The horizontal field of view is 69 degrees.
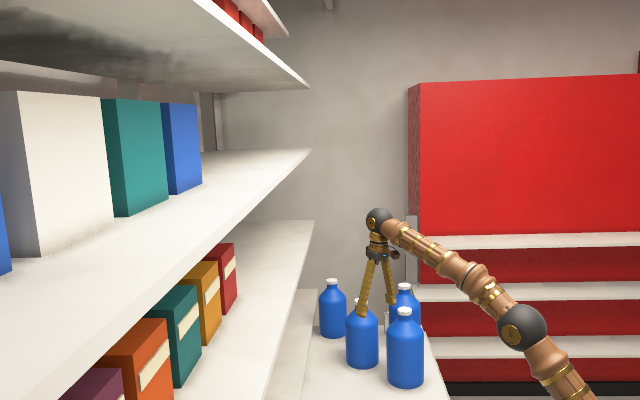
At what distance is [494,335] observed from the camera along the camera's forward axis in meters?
3.33

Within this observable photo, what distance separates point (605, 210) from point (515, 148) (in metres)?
0.75

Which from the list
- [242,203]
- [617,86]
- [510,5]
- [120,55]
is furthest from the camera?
[510,5]

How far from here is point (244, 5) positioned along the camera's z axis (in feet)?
6.50

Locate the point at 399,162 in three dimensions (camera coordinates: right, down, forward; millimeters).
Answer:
(652, -308, 3820)

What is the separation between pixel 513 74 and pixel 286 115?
1821mm

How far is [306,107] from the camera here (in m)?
3.79

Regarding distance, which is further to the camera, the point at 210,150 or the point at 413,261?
the point at 413,261

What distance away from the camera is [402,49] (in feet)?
12.02

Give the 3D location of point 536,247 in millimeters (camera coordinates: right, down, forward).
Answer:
(1363, 299, 2931)

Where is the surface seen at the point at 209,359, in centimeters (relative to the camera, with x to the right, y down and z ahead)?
(-32.5, 46.9, 136.9)

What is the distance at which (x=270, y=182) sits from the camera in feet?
4.63

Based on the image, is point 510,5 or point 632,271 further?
point 510,5

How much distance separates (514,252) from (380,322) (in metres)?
1.38

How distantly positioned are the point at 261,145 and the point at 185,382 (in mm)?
2776

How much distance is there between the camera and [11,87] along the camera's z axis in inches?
56.80

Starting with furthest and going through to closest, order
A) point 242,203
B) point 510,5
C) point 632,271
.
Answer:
point 510,5, point 632,271, point 242,203

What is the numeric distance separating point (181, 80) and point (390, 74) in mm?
2060

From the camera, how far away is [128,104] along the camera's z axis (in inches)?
38.31

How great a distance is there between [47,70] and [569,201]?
10.068 feet

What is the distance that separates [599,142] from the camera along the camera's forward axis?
10.030 ft

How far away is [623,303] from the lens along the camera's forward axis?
10.620 feet

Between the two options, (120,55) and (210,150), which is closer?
(120,55)
